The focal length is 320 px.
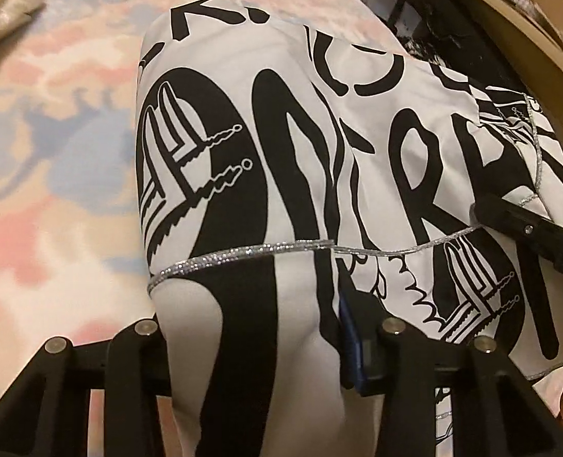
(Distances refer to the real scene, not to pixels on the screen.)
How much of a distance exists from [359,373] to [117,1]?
1.870 feet

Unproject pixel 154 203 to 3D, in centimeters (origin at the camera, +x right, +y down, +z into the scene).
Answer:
(-4.2, -0.7, 10.0)

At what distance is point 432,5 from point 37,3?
4.043 feet

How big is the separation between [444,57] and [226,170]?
1183 mm

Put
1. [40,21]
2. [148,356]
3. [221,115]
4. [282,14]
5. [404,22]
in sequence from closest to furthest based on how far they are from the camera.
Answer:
[148,356] → [221,115] → [40,21] → [282,14] → [404,22]

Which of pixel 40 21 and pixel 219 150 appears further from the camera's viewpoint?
pixel 40 21

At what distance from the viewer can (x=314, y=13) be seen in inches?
21.81

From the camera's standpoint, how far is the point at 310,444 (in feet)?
0.249

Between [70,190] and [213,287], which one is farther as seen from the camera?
[70,190]

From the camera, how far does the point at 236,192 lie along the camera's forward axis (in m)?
0.094

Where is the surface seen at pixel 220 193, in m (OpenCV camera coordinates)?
(-0.018, -0.010, 0.093)

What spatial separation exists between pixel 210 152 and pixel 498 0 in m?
1.111

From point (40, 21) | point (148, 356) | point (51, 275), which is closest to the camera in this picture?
point (148, 356)

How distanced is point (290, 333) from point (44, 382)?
0.212 ft

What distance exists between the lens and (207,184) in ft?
0.311

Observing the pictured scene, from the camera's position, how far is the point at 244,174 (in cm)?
9.7

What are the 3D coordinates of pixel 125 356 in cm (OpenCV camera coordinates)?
(-3.7, 3.2, 6.7)

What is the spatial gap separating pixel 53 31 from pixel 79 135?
0.235 m

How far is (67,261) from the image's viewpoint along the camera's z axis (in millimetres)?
187

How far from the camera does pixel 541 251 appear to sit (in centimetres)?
13.0

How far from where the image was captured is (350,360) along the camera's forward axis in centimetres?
7.7

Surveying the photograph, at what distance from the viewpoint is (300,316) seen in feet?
0.275
